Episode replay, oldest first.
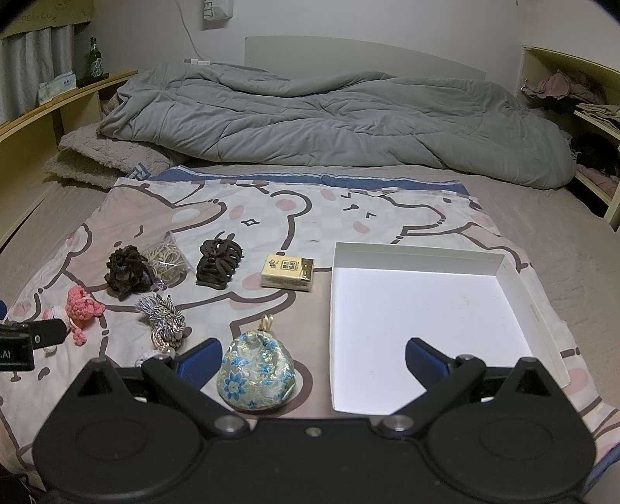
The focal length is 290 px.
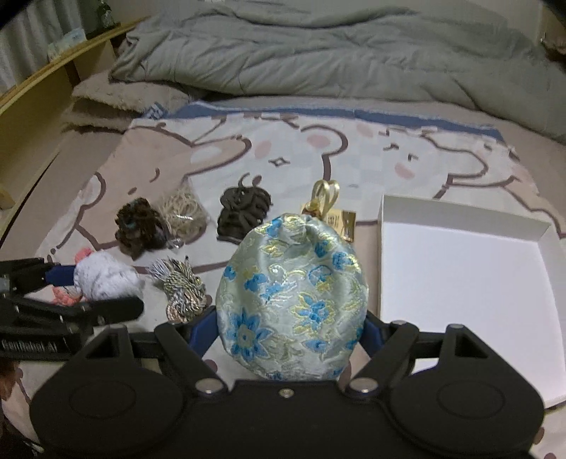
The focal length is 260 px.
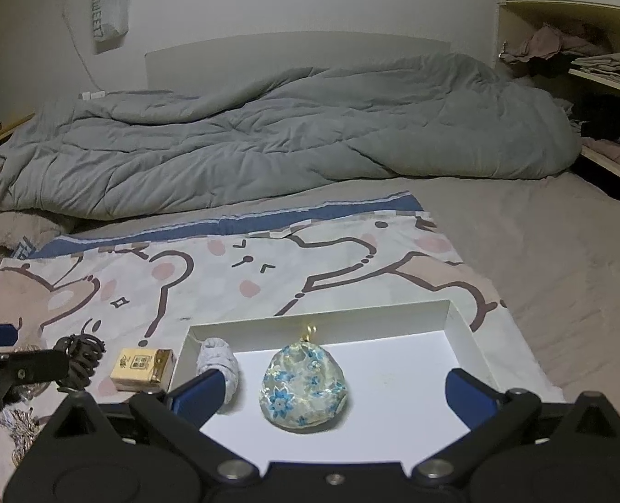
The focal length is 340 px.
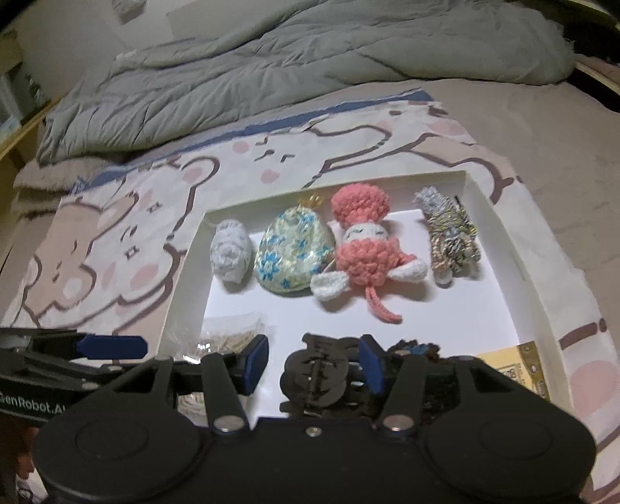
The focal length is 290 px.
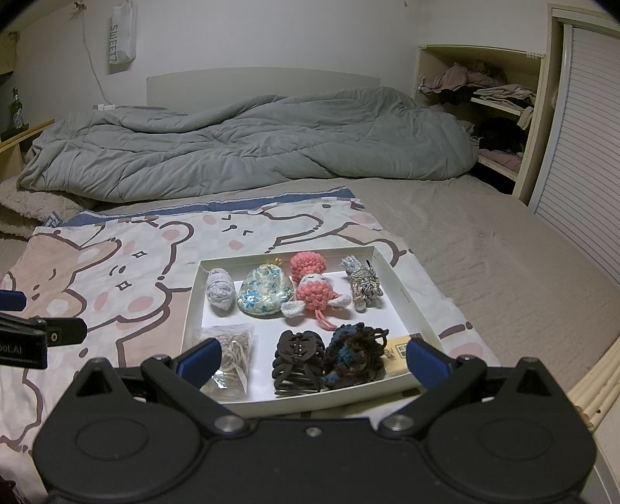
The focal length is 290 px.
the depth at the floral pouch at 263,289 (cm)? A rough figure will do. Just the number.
44

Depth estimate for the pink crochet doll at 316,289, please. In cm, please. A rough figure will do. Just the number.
42

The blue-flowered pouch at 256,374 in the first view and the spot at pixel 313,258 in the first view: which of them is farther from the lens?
spot at pixel 313,258 in the first view

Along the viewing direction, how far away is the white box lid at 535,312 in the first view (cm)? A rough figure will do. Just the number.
35

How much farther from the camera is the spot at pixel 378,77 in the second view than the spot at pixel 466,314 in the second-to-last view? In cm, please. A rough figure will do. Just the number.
35

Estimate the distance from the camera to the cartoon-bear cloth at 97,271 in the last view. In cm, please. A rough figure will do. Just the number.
48

